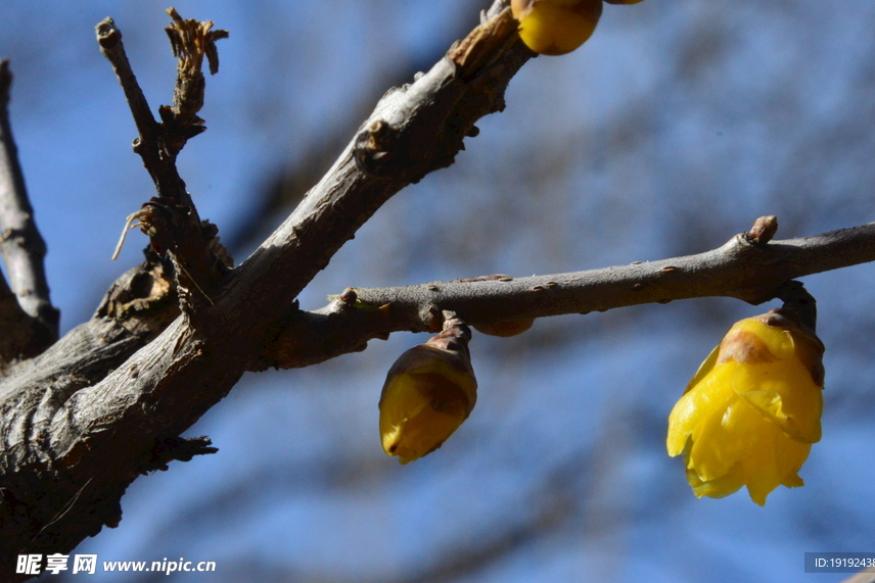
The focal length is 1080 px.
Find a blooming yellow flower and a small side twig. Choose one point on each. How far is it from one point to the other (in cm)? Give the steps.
Blooming yellow flower: pixel (751, 408), depth ≈ 11.9 cm
Small side twig: pixel (165, 150), depth ≈ 11.2 cm
Gap in the image plane ≈ 6.8 cm
Depth gap = 11.9 − 11.2 = 0.7 cm
Straight-line distance = √(gap in the image plane² + depth gap²) = √(6.8² + 0.7²) = 6.8 cm
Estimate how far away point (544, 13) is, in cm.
10.7
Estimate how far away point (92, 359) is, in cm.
15.7
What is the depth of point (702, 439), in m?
0.122
